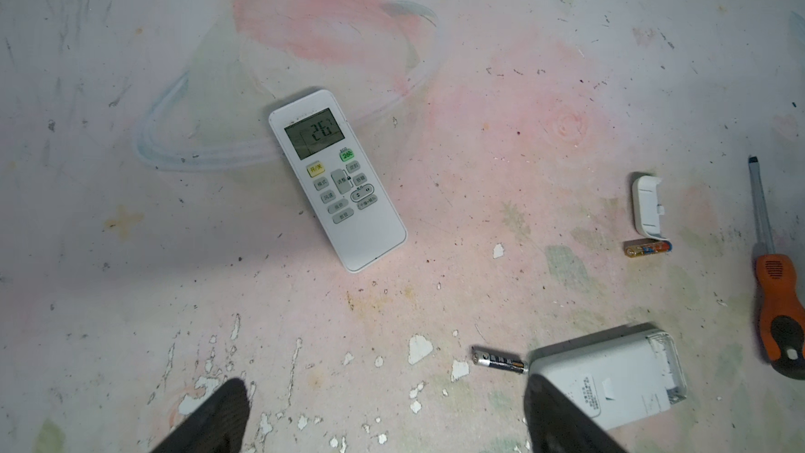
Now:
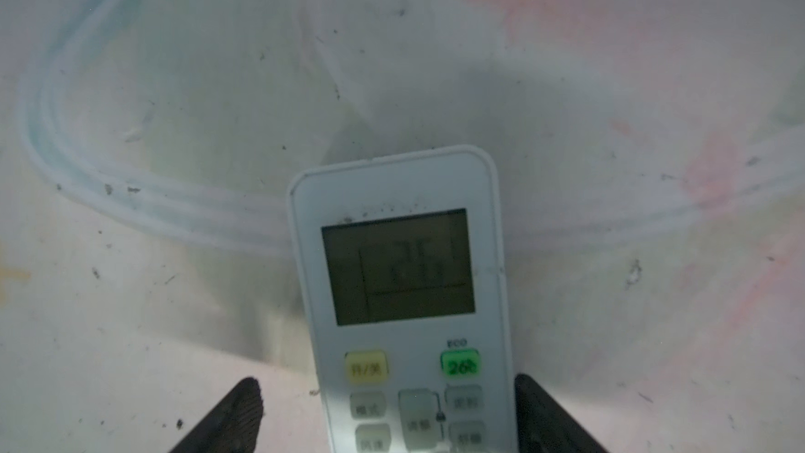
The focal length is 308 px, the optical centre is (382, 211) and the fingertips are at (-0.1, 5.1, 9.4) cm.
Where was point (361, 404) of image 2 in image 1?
[318, 182]
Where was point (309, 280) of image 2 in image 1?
[285, 148]
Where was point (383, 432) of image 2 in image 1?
[330, 190]
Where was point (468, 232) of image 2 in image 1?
[332, 114]
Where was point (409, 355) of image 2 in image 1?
[329, 159]
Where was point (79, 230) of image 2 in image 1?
[170, 183]
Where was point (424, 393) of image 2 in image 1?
[339, 171]
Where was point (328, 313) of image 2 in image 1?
[296, 157]
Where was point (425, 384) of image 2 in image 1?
[338, 167]
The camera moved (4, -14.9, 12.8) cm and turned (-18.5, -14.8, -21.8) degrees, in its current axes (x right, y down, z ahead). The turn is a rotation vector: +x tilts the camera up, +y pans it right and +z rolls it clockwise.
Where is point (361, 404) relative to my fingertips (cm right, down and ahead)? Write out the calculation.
Same point in image 1: (318, 182)
Lens distortion: small
With the camera's turn undone = (318, 182) rotated by (18.5, 14.8, 21.8) degrees = (432, 69)
Disparity in y = 69 − 404 = -335 px
Pixels from centre = 69 − 211 = -142 px
Depth = (focal length × move down − pixels from centre × move ahead) / disparity = (308 × (-14.9) − (-142) × 12.8) / (-335) = (-4589.2 − (-1817.6)) / (-335) = -2771.6 / (-335) = 8.3 cm
Right of the camera ≈ -0.6 cm
Down from the camera ≈ 4.8 cm
From the fingertips = (right, down, depth) − fingertips = (-0.6, 4.8, 8.3) − (-0.1, 5.1, 9.4) = (-0.5, -0.3, -1.1) cm
Between the fingers? yes
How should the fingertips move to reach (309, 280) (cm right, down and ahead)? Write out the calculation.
Same point in image 1: (285, 148)
Lens distortion: small
With the camera's turn undone = (285, 148) rotated by (18.5, 14.8, 21.8) degrees = (412, 18)
Disparity in y = 18 − 280 = -262 px
Pixels from centre = 18 − 211 = -193 px
Depth = (focal length × move down − pixels from centre × move ahead) / disparity = (308 × (-14.9) − (-193) × 12.8) / (-262) = (-4589.2 − (-2470.4)) / (-262) = -2118.8 / (-262) = 8.1 cm
Right of the camera = (x − centre x) × depth / focal length = (309 − 382) × 8.1 / 308 = -1.9 cm
Down from the camera = (y − centre y) × depth / focal length = (280 − 211) × 8.1 / 308 = 1.8 cm
From the fingertips = (right, down, depth) − fingertips = (-1.9, 1.8, 8.1) − (-0.1, 5.1, 9.4) = (-1.8, -3.3, -1.3) cm
Between the fingers? no
